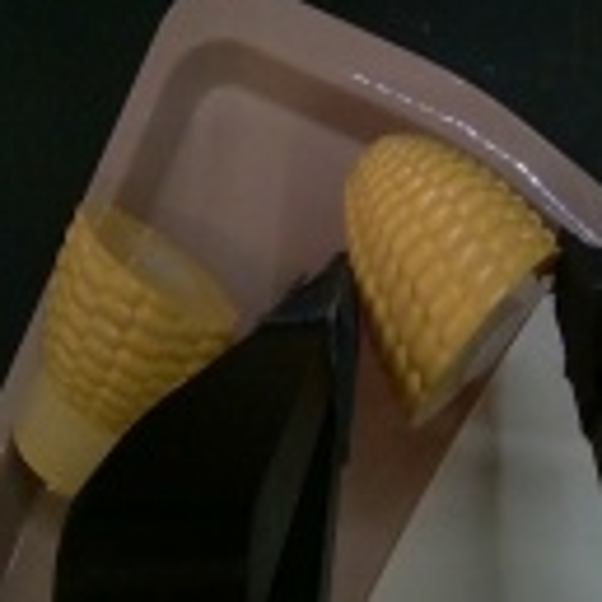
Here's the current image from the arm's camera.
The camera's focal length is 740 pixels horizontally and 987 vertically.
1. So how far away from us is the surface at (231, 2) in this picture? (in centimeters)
18.2cm.
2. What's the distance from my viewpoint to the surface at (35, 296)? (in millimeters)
190mm.
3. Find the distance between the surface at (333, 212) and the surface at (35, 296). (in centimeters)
7.3cm.
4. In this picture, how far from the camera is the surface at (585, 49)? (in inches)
7.1in.
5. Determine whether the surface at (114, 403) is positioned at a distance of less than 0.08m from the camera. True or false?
False.
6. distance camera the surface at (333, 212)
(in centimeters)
18.3cm.
